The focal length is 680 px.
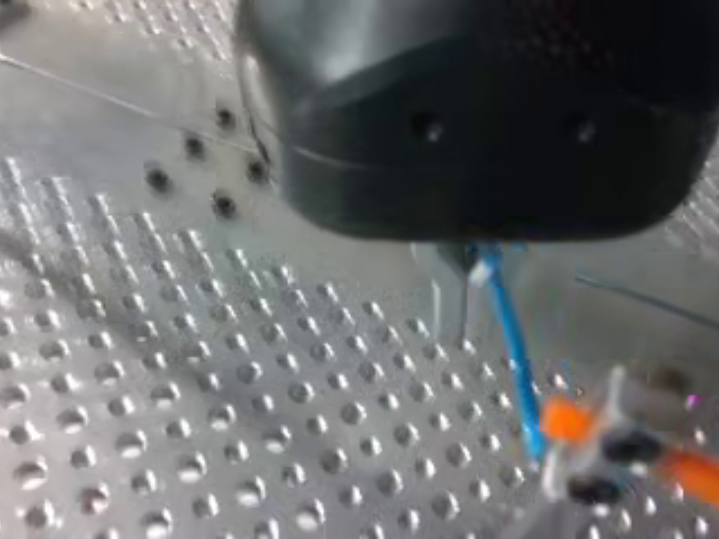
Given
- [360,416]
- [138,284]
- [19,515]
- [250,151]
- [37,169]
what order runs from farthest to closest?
1. [250,151]
2. [37,169]
3. [138,284]
4. [360,416]
5. [19,515]

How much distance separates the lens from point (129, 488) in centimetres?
20.8

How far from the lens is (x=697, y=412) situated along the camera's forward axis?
0.28m

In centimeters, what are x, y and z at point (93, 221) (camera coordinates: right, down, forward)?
(-10.6, -1.9, 28.3)

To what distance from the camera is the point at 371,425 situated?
0.786 feet

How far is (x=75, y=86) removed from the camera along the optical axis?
34.4 centimetres

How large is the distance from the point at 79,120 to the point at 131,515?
0.20 meters

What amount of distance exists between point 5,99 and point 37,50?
46 mm

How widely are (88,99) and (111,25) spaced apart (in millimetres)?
72

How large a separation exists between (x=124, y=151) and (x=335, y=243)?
0.340ft

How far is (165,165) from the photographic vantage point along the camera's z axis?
1.034 feet

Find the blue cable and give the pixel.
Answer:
(513, 337)

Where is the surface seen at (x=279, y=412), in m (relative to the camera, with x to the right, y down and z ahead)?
(-0.027, 0.049, 0.236)

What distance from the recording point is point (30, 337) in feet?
0.79

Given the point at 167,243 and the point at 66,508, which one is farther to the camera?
the point at 167,243

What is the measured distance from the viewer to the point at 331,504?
0.707ft

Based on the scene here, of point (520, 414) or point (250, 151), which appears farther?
point (250, 151)

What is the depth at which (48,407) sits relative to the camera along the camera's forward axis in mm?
222
